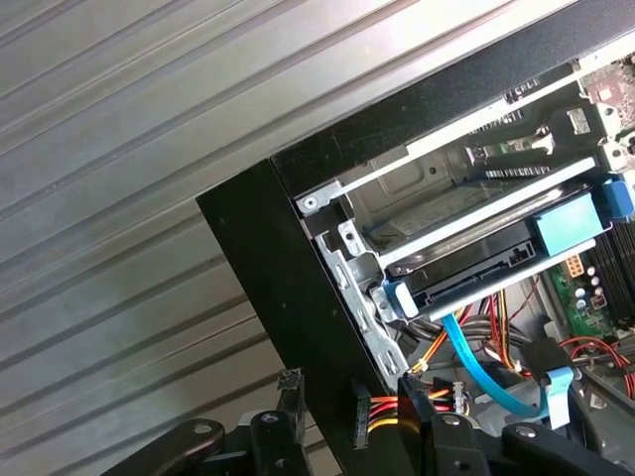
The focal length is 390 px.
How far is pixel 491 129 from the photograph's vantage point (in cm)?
26.6

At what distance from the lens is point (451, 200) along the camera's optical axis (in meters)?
0.27

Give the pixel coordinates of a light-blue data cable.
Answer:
[481, 377]

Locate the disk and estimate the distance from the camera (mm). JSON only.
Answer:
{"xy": [486, 261], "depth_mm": 185}

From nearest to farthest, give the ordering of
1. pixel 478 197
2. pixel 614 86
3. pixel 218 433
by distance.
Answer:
pixel 218 433 < pixel 478 197 < pixel 614 86

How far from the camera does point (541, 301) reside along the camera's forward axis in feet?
1.11

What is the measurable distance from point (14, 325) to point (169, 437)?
35.6 cm

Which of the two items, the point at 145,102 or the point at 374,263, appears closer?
the point at 374,263

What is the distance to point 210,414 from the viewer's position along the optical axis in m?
0.37

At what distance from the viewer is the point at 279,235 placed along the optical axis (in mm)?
163

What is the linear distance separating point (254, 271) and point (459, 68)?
0.12 m

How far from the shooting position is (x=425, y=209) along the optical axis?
28.2 centimetres

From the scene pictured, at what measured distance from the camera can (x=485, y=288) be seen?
19.1cm

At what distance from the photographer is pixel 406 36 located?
313 mm

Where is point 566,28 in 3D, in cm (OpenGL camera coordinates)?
(9.6, 8.3, -15.0)

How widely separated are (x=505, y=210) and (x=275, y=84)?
0.22 meters

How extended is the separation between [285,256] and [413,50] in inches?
9.35

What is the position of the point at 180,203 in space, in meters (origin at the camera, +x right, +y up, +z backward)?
(-0.118, 0.034, -0.337)

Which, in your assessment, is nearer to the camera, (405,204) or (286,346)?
(286,346)
